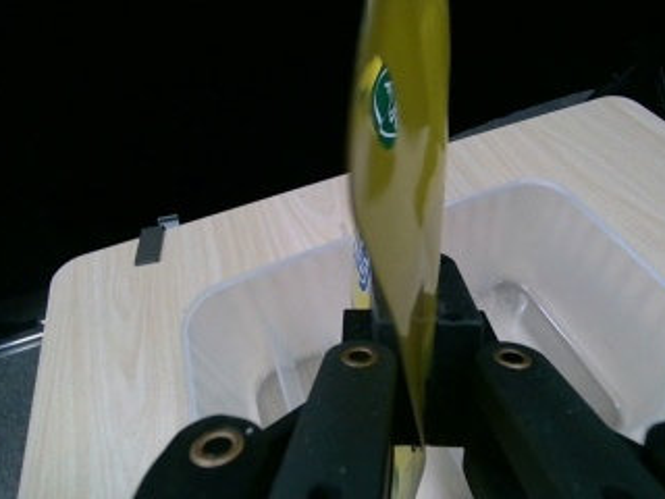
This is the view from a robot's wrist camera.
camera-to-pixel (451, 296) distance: 0.083 m
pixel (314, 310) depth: 0.290 m
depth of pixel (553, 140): 0.438 m
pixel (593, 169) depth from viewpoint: 0.403 m
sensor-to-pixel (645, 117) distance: 0.443 m
